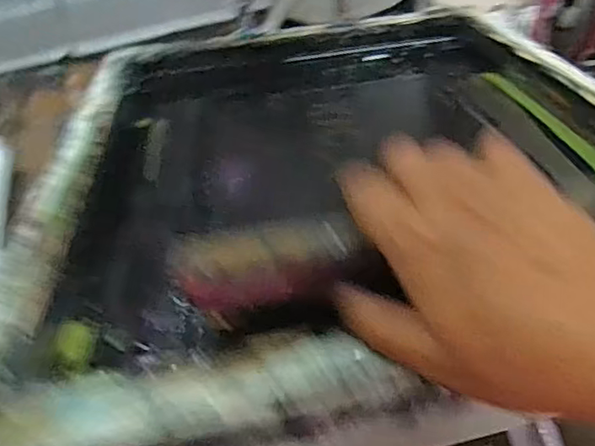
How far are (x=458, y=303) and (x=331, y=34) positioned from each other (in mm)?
573

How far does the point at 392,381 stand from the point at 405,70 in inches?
21.02

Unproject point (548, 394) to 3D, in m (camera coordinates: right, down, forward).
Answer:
(0.090, 0.060, 0.204)

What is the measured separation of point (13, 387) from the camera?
0.291 m

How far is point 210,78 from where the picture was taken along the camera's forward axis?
705 mm

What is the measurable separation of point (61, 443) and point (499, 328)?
17.9cm

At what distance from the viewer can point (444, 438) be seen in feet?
1.654

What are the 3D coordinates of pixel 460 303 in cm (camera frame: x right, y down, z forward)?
(6.2, 3.0, 21.7)

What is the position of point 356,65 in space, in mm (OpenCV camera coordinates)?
(78, -200, 728)

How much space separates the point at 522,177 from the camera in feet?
0.836

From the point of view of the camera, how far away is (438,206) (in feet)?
0.781

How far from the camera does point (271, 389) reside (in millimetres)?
266

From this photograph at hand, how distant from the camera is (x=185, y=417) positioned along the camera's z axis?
0.265 m

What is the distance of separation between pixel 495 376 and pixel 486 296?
2.8cm

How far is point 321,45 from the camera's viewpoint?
0.726 metres

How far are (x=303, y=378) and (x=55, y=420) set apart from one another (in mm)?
103

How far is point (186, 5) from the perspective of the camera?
1.592 m
